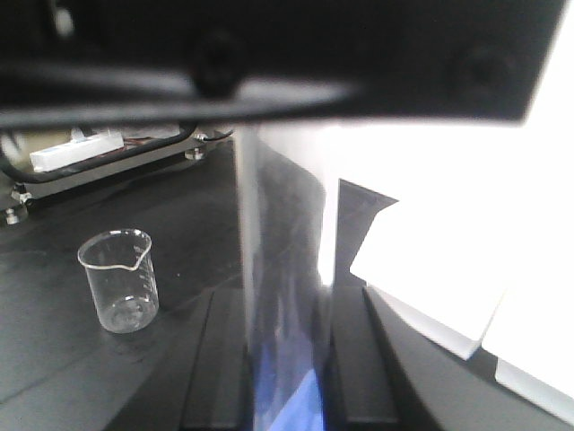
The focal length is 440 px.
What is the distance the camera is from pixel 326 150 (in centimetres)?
7.6

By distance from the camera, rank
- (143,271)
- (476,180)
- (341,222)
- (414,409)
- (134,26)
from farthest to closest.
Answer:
(341,222) > (476,180) > (143,271) > (414,409) > (134,26)

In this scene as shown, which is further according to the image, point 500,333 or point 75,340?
point 75,340

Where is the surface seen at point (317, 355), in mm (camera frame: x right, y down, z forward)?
(5, 30, 90)

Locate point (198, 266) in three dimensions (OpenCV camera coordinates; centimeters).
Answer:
(-13.8, 8.9, 65.7)

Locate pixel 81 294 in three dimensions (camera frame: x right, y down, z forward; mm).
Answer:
(-286, 119, 607)

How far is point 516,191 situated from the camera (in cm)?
65.9

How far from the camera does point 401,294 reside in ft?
1.632

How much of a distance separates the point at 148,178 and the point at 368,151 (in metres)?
0.466

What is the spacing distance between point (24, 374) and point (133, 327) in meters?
0.118

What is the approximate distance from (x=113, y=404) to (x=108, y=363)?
0.059m

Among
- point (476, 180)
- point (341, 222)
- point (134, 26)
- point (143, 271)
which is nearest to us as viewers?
point (134, 26)

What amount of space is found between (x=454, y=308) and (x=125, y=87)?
0.477m

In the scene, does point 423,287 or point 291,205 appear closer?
point 291,205

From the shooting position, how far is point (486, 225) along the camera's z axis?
0.636m

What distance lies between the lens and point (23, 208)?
0.766 m

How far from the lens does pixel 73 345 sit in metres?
0.521

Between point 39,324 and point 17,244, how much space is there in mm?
228

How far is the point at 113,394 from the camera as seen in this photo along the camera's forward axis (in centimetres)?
45.9

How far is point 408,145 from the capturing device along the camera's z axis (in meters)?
0.768

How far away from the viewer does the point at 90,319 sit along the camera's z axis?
0.560 m

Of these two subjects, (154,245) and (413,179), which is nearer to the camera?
(154,245)

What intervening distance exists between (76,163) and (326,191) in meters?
0.813
